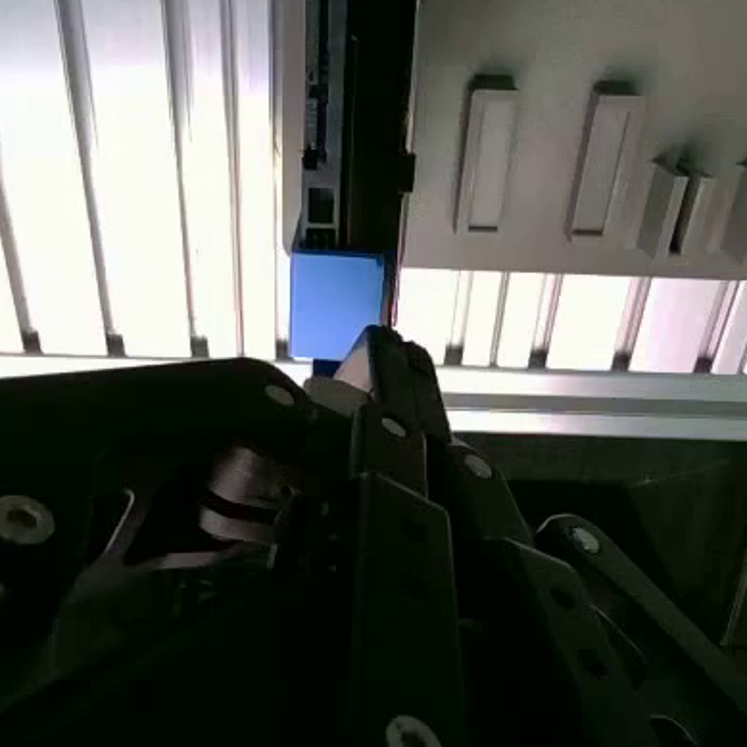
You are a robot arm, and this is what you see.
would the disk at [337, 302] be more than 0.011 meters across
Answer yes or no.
yes
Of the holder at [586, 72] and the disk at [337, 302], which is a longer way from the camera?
The holder is the farther one.
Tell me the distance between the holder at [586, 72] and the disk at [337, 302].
It's about 0.172 meters.
